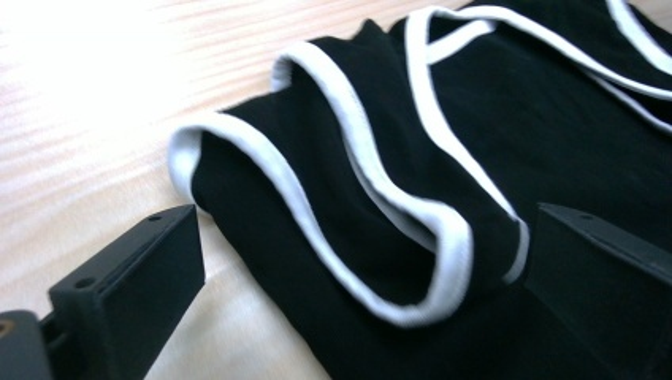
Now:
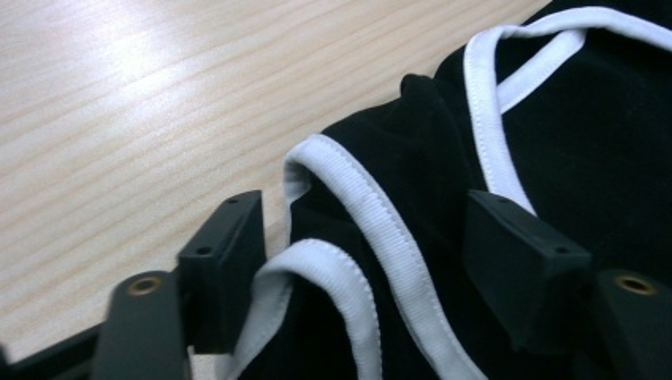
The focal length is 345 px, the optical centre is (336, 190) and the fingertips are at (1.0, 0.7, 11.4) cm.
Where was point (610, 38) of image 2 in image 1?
[507, 29]
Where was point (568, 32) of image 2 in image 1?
[480, 20]
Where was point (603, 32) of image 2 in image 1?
[503, 25]
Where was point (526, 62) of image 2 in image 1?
[449, 33]
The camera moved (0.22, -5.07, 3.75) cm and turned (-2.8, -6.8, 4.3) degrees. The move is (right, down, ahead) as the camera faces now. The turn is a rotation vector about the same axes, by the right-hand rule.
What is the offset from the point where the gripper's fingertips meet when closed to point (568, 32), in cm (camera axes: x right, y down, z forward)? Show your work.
In image 1: (480, 20)
Lens distortion: small
Without the rotation = (480, 20) rotated by (2.8, 6.8, -4.3) degrees = (520, -25)
Disparity in y = -25 - 32 = -57 px
Pixels from centre = -25 - 190 = -215 px
Depth = (focal length · move down - pixels from centre · move ahead) / disparity = (345 · (-5.07) - (-215) · 3.75) / (-57) = (-1749.15 - (-806.25)) / (-57) = -942.9 / (-57) = 16.5 cm
Right of the camera ≈ 11.2 cm
Down from the camera ≈ -7.7 cm
Offset = (right, down, depth) - fingertips = (11.2, -7.7, 16.5) - (1.0, 0.7, 11.4) = (10.2, -8.4, 5.1) cm
Would the fingertips close on that exact spot? no
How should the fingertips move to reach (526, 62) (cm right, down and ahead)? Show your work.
In image 1: (449, 33)
Lens distortion: small
Without the rotation = (449, 33) rotated by (2.8, 6.8, -4.3) degrees = (486, -6)
Disparity in y = -6 - 62 = -68 px
Pixels from centre = -6 - 190 = -196 px
Depth = (focal length · move down - pixels from centre · move ahead) / disparity = (345 · (-5.07) - (-196) · 3.75) / (-68) = (-1749.15 - (-735)) / (-68) = -1014.15 / (-68) = 14.9 cm
Right of the camera = (x - centre x) · depth / focal length = (526 - 336) · 14.9 / 345 = 8.2 cm
Down from the camera = (y - centre y) · depth / focal length = (62 - 190) · 14.9 / 345 = -5.5 cm
Offset = (right, down, depth) - fingertips = (8.2, -5.5, 14.9) - (1.0, 0.7, 11.4) = (7.2, -6.2, 3.5) cm
Would the fingertips close on that exact spot? no
